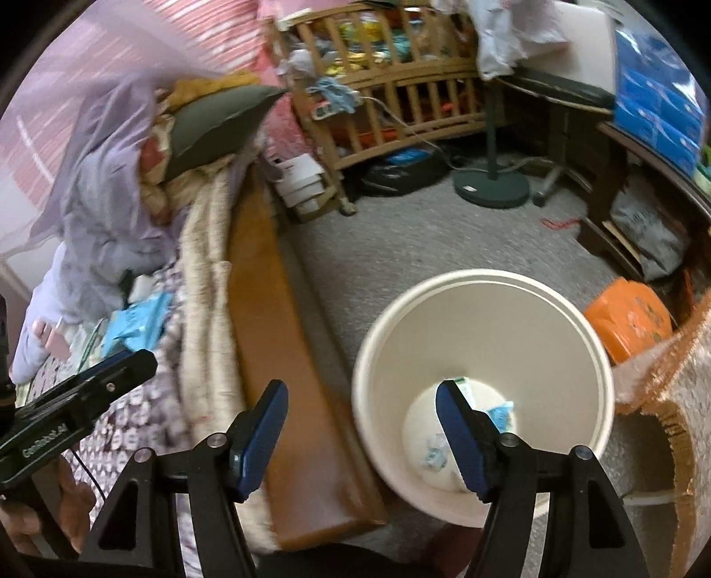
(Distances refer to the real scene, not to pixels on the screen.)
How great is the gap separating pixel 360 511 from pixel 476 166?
127.7 cm

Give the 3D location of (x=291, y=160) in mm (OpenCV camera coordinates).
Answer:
(-318, -741, 1137)

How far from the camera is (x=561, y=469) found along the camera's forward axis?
0.187ft

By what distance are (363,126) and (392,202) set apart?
0.34 m

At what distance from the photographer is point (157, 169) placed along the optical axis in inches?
10.58

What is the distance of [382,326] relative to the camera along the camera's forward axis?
0.906 ft

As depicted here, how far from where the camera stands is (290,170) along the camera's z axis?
1.05m

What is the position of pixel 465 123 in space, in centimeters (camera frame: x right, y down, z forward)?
(45.4, -81.4, 88.7)

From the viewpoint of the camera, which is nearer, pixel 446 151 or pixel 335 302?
pixel 335 302

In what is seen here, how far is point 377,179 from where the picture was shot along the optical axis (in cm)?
99.3

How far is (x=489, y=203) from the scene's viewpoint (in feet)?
2.85

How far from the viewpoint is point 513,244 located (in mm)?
763

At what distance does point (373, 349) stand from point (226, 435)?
0.642ft

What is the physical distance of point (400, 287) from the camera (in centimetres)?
78.9

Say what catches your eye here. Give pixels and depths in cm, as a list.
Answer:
- white bin (480, 338): 36.9 cm

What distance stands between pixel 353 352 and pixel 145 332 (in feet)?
1.70

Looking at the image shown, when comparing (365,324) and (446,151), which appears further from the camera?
(446,151)

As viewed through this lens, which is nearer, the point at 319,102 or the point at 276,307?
the point at 276,307
